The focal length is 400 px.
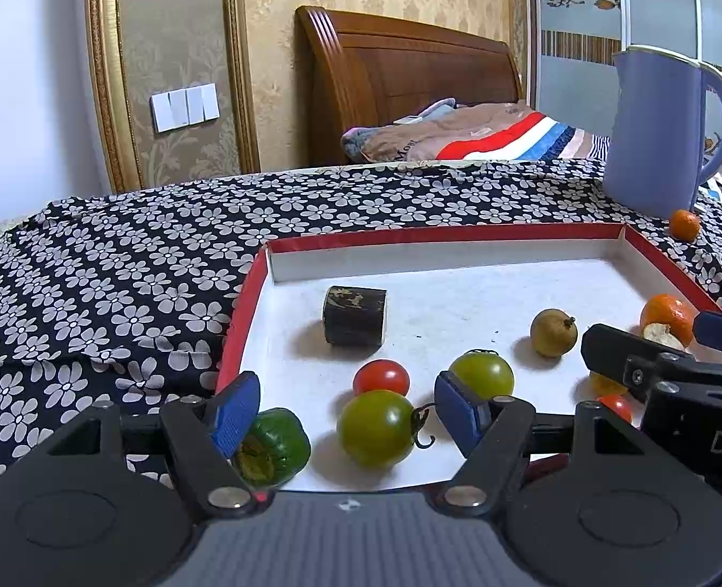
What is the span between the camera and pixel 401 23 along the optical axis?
130.6cm

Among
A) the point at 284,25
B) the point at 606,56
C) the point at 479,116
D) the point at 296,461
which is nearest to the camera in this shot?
the point at 296,461

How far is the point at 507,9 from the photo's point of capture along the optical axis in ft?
6.91

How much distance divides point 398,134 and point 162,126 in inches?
25.14

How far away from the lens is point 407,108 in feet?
4.51

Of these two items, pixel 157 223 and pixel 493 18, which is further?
pixel 493 18

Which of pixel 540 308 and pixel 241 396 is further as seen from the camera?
pixel 540 308

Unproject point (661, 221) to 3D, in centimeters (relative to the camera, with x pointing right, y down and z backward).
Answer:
(40.0, -9.1, -42.0)

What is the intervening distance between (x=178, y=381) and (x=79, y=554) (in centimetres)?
18.3

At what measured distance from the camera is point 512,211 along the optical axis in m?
0.43

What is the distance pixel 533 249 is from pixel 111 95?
0.83 meters

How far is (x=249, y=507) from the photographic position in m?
0.06

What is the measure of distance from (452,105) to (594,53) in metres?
2.21

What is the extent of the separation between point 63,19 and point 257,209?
0.74m

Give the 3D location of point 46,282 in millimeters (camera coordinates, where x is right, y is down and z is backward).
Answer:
(-319, -9, -318)

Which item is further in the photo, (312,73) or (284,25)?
(312,73)

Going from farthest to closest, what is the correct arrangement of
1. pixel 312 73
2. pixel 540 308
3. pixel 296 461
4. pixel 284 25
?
pixel 312 73 → pixel 284 25 → pixel 540 308 → pixel 296 461

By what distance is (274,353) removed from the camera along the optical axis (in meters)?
0.23

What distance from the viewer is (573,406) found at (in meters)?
0.19

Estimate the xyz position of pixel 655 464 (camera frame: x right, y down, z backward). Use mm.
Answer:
(58, 34, -58)

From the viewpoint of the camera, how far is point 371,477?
6.54 inches

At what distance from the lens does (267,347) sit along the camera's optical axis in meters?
0.24

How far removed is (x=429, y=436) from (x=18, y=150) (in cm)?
94.1
